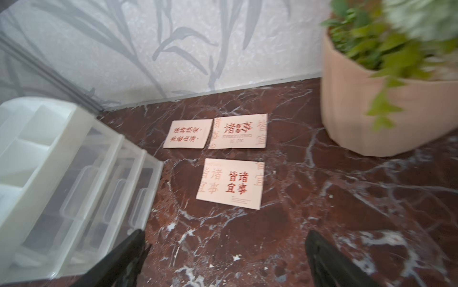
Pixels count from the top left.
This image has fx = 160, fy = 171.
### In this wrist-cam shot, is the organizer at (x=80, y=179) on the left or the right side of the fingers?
left

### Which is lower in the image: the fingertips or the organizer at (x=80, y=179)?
the fingertips

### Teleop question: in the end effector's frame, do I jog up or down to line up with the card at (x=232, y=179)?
down

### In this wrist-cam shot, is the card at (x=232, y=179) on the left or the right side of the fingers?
right

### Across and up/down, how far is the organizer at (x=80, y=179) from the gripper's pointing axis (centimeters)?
24.2 cm to the left; 8.1 cm down

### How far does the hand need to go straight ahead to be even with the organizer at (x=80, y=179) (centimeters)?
roughly 15.1 cm

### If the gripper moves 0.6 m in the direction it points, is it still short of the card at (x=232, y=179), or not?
no

